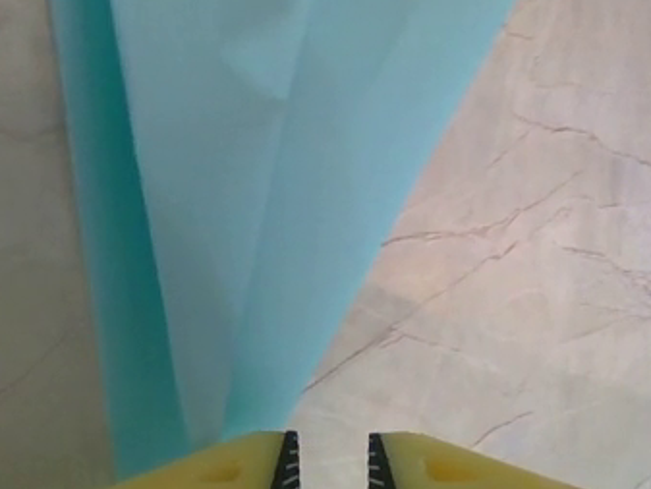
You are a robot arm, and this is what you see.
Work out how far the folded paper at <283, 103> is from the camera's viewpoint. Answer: 103 mm
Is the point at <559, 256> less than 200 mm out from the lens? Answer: yes
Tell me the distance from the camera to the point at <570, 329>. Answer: 162 mm
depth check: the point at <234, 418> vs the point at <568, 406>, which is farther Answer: the point at <568, 406>
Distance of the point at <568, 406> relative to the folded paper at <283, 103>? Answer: 102 mm
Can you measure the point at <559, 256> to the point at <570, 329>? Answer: 18 mm
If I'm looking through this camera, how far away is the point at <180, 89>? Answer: 92 mm
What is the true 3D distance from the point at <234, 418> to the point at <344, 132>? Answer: 43 mm
